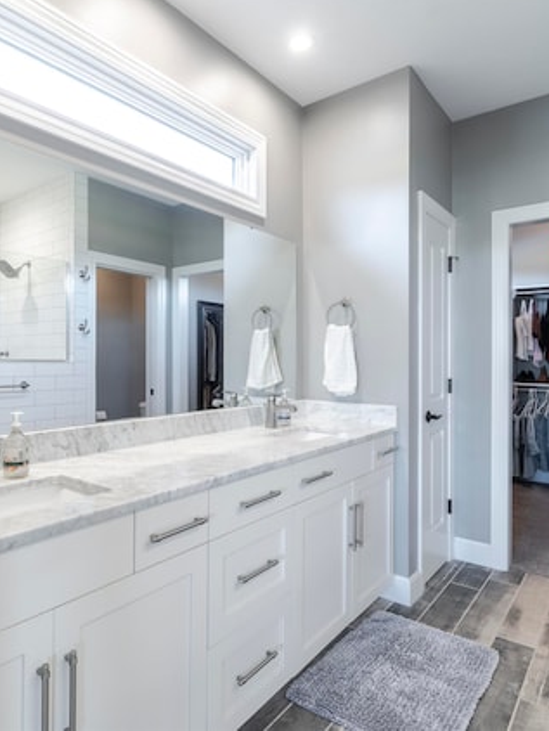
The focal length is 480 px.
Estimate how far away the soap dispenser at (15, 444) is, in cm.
141.2
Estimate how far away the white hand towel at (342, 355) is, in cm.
259.0
